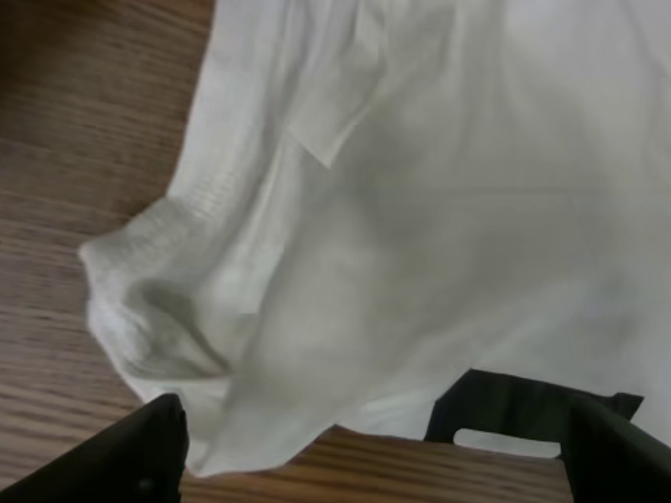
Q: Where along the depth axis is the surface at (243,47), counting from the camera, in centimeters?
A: 14.4 centimeters
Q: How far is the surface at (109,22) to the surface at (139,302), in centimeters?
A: 8.0 centimeters
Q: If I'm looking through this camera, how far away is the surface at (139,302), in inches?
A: 5.9 inches
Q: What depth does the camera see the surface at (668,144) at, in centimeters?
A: 16.6 centimeters
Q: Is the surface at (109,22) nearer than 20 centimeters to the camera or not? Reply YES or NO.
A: YES
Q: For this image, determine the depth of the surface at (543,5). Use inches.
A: 5.9 inches
